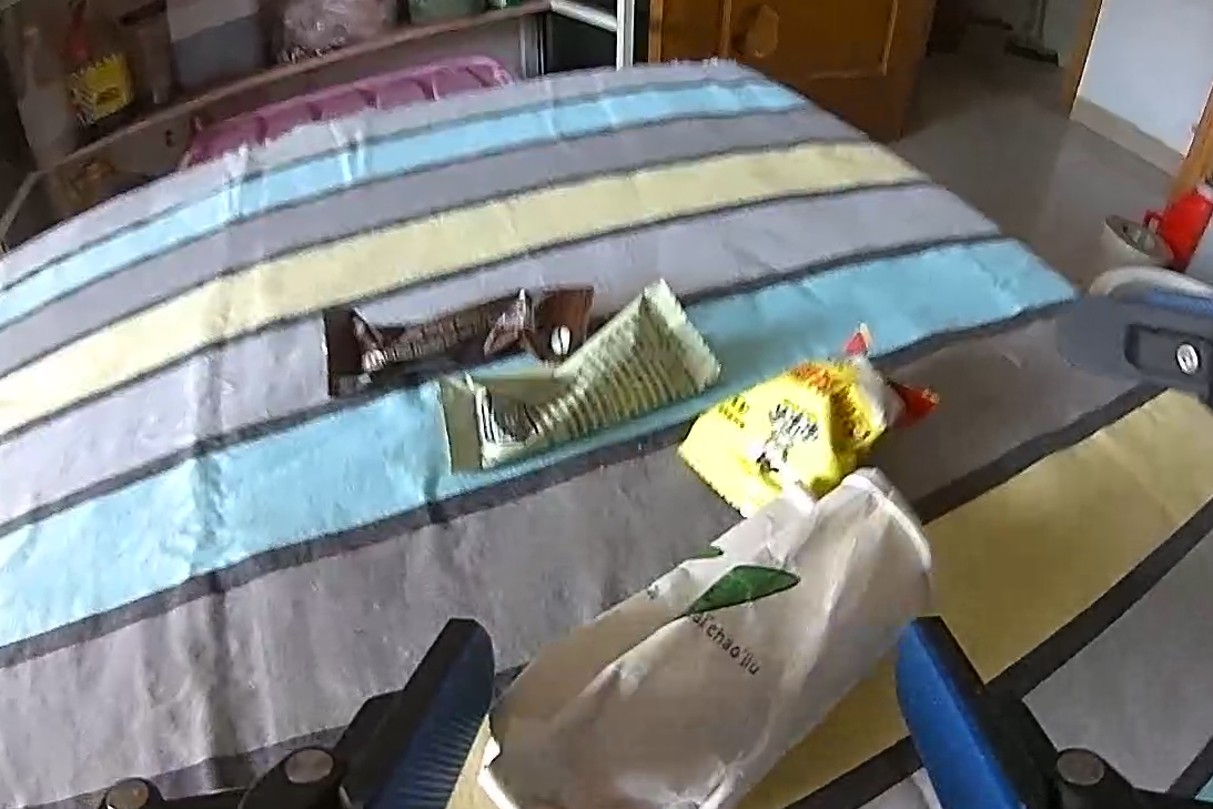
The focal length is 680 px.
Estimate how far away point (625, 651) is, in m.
0.104
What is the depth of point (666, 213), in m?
0.264
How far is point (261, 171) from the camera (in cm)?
29.1
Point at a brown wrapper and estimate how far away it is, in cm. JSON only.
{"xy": [457, 341], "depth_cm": 19.2}
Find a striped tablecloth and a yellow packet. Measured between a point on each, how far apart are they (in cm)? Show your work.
Striped tablecloth: at (147, 463), depth ≈ 16.3 cm
Yellow packet: at (790, 430), depth ≈ 16.1 cm
Offset across the image ≈ 19.2 cm
Depth offset = 16.3 - 16.1 = 0.2 cm
Distance = √(offset across the image² + depth offset²) = √(19.2² + 0.2²) = 19.2 cm
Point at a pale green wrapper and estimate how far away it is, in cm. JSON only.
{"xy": [579, 396], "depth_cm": 17.6}
